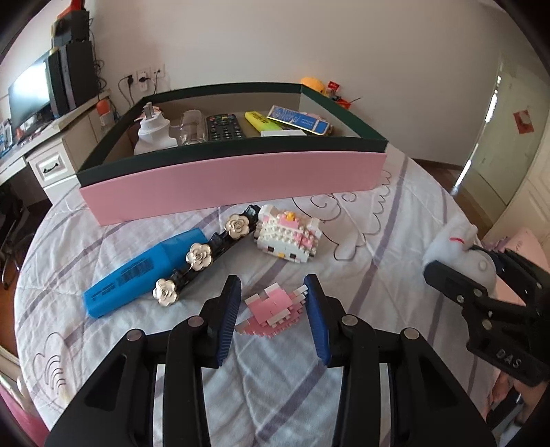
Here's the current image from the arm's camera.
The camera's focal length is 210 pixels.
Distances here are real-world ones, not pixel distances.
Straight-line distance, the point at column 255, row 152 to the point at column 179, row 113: 24.2 cm.
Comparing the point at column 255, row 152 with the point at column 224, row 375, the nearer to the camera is the point at column 224, row 375.
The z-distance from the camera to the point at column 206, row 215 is 16.7 cm.
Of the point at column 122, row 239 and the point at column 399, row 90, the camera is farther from the point at column 399, row 90.
